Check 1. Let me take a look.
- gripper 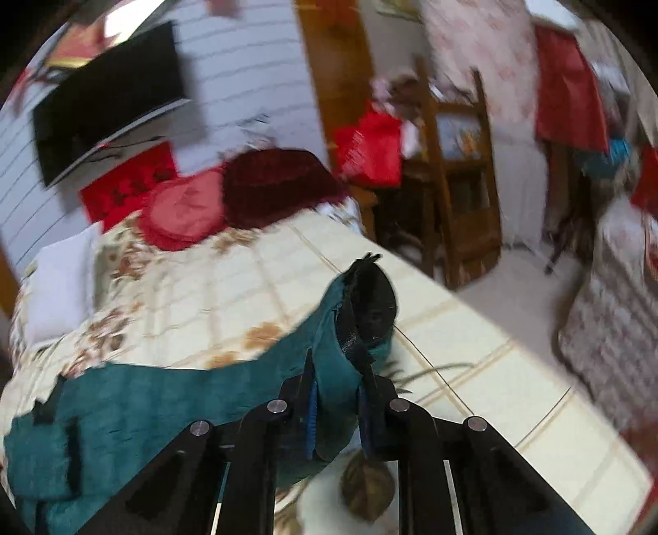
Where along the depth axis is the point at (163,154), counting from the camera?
74.4 cm
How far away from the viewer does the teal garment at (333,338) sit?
10.1 cm
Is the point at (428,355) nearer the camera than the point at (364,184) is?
Yes
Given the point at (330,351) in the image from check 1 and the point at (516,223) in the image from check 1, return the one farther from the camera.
The point at (516,223) in the image from check 1
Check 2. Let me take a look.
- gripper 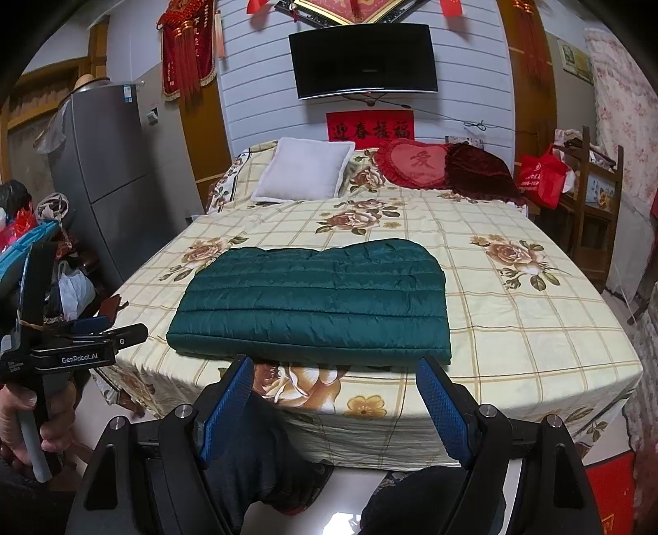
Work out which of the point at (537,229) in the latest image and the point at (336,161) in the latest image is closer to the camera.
The point at (537,229) in the latest image
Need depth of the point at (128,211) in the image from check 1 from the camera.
76.8 cm
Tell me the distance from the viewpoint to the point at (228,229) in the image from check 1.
82.1 cm
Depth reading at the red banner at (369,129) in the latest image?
120.2 cm
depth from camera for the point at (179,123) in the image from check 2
122.1 cm
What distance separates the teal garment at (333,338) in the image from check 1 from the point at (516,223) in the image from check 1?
131.0 cm
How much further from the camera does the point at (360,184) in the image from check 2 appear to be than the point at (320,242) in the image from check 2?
50.4 cm
